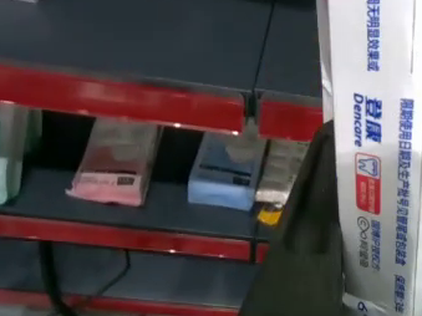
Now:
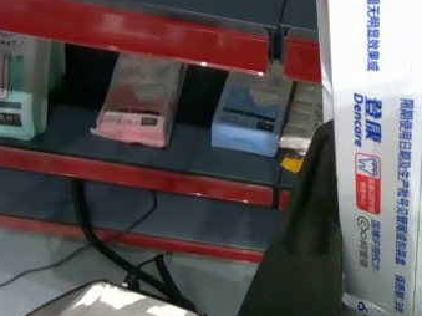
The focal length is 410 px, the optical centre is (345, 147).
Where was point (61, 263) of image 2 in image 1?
out of view
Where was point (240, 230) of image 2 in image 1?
[217, 288]
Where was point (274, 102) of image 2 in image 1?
[249, 158]
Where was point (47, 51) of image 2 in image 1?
[25, 117]
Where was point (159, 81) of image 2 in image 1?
[136, 142]
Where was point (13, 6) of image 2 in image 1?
[2, 80]
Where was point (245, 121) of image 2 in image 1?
[221, 176]
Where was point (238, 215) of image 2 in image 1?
[214, 272]
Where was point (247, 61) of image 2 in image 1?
[222, 121]
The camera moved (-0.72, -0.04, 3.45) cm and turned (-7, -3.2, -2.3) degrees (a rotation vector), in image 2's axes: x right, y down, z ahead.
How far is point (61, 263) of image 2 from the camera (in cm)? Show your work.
In image 1: out of view, so can't triangulate
Estimated depth ≈ 107.6 cm
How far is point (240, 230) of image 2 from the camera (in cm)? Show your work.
In image 1: (217, 288)
Lens distortion: small
Corrected for the turn = (217, 288) rotated by (7, 3.2, 2.3) degrees = (241, 228)
Disparity in y = 228 − 230 = -2 px, too small to triangulate
Estimated depth ≈ 107.8 cm
